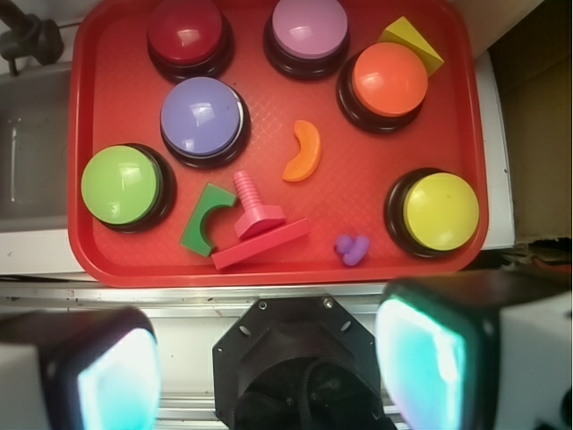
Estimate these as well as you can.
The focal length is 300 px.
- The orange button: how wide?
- 7.2 cm
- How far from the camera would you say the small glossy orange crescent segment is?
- 27.8 cm
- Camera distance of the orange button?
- 26.3 cm
